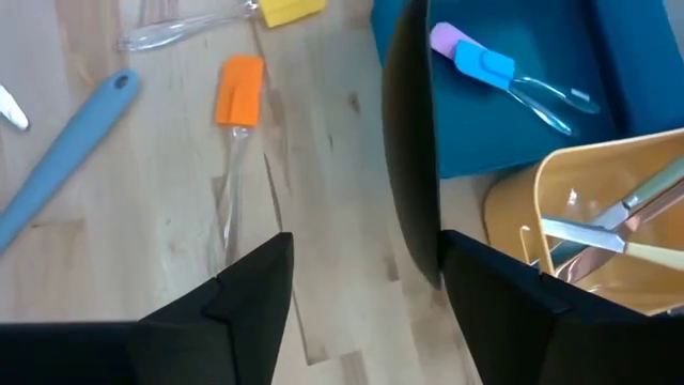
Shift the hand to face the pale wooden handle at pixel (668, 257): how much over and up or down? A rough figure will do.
Right 25 cm, then down 9 cm.
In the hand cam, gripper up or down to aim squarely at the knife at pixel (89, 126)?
Up.
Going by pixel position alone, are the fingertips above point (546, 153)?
No.
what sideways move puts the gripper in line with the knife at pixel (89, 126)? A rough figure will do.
Left 19 cm.
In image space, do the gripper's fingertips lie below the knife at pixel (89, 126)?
Yes.
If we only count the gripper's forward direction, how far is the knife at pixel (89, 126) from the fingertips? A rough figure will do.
15 cm.
